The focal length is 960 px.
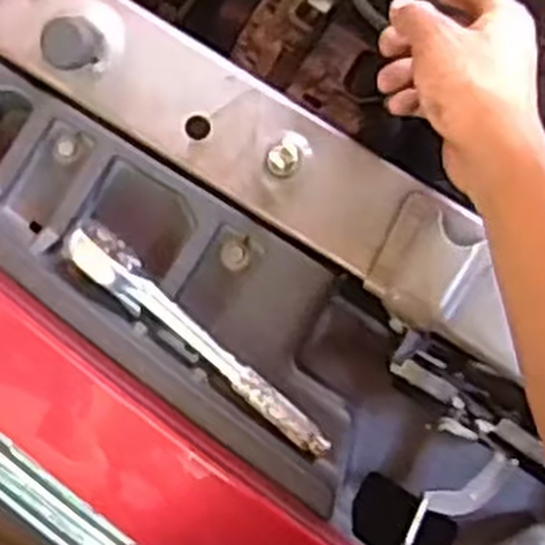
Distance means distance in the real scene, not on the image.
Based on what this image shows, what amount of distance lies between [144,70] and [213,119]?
0.051 metres

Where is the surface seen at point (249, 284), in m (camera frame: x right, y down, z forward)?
(-0.014, 0.007, 0.583)

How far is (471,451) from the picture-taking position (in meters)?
0.600

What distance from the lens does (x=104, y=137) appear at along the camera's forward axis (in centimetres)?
58.2

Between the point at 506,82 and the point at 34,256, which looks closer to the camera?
the point at 506,82

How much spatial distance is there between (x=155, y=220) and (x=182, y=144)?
0.164ft

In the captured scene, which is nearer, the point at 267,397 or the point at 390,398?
the point at 267,397

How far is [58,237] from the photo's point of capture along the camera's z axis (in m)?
0.577

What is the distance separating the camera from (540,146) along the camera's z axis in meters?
0.486

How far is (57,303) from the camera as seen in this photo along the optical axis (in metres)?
0.559

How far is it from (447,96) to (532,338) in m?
0.131

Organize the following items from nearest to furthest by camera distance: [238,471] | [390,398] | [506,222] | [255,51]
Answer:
[506,222]
[238,471]
[390,398]
[255,51]

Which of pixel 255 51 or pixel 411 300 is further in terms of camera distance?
pixel 255 51

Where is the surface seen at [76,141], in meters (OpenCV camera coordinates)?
(-0.121, -0.080, 0.589)

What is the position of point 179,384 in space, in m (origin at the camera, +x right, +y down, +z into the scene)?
(-0.054, 0.065, 0.560)

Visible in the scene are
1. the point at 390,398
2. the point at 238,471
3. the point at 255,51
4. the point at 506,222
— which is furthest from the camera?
the point at 255,51

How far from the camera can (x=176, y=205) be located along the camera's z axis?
592 millimetres

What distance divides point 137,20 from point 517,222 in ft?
0.856

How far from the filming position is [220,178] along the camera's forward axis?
22.84 inches

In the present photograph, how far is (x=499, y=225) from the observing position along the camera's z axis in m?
0.482

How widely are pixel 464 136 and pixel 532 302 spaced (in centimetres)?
9.1

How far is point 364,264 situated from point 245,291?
0.240 ft

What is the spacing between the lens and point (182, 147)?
581 mm
